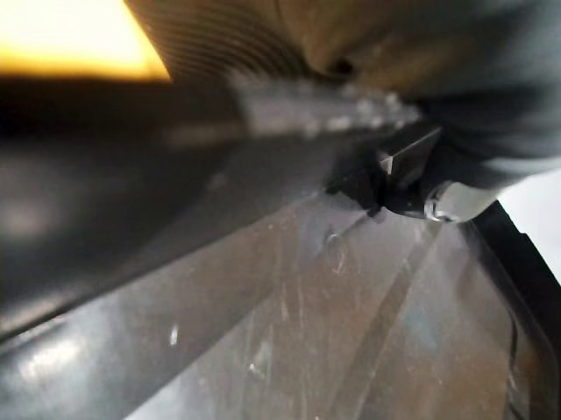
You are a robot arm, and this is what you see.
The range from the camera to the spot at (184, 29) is 6.1 cm.
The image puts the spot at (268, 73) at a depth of 6.4 cm.
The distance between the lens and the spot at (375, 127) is 6.1 cm.
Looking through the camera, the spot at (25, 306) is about 4.2 cm away.
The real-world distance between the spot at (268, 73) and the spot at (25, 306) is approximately 6.6 cm.
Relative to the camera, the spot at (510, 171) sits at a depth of 5.5 cm.
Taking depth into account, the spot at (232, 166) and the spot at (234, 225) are 2.0 cm apart.
